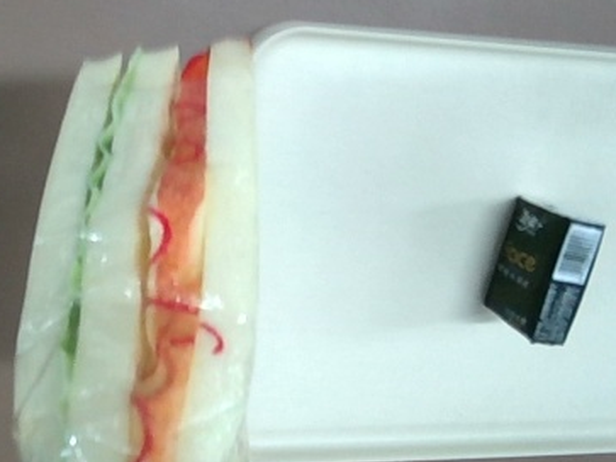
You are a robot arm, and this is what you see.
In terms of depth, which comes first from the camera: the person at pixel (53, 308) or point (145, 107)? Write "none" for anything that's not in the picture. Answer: none
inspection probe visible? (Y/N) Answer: N
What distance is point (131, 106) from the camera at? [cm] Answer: 16.4 cm
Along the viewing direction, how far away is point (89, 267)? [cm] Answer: 13.7 cm
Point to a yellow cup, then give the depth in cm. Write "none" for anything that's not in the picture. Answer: none
